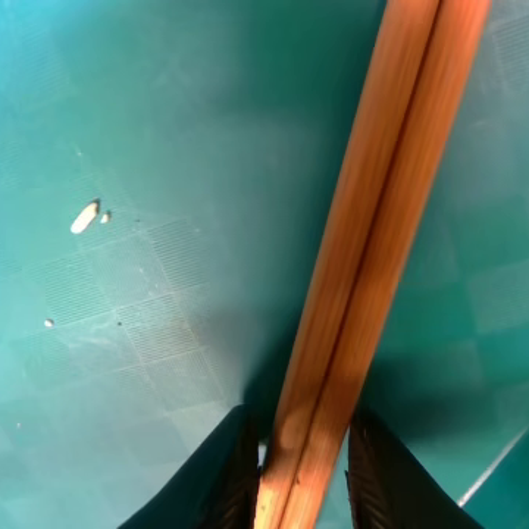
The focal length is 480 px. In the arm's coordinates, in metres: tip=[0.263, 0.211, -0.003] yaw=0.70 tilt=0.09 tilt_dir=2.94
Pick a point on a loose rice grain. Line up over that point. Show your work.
Loose rice grain: at (87, 221)
Going straight down, the gripper lands at: (298, 437)
Gap right in the picture ≈ -0.038 m
Gap up in the picture ≈ 0.042 m
Picture right, in the arm's axes = (cos(yaw), sin(yaw)) = (cos(0.70), sin(0.70)) = (0.765, 0.644)
Picture up, in the arm's axes = (-sin(yaw), cos(yaw)) = (-0.644, 0.765)
Move = gap right × picture right + gap up × picture up = -0.038 × (0.765, 0.644) + 0.042 × (-0.644, 0.765) = (-0.056, 0.008) m
New position = tip + move = (0.263, 0.211) + (-0.056, 0.008) = (0.207, 0.219) m
Length of the move = √((-0.056)² + 0.008²) = 0.057 m
Lined up before moving (within 0.02 m)? 0.057 ≥ 0.02, so no
